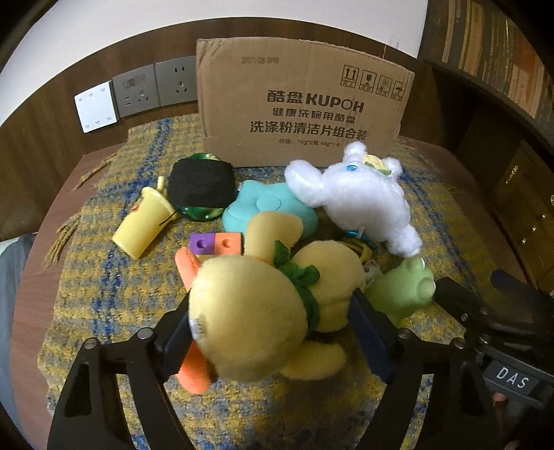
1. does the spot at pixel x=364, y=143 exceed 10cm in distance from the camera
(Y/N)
Y.
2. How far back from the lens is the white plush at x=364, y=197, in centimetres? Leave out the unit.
14.3
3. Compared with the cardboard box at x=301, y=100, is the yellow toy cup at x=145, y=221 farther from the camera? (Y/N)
N.
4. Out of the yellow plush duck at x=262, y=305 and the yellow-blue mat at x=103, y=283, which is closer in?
yellow plush duck
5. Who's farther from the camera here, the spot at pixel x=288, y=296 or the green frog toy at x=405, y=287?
green frog toy at x=405, y=287
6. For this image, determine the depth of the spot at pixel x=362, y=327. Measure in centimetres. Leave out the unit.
8.5
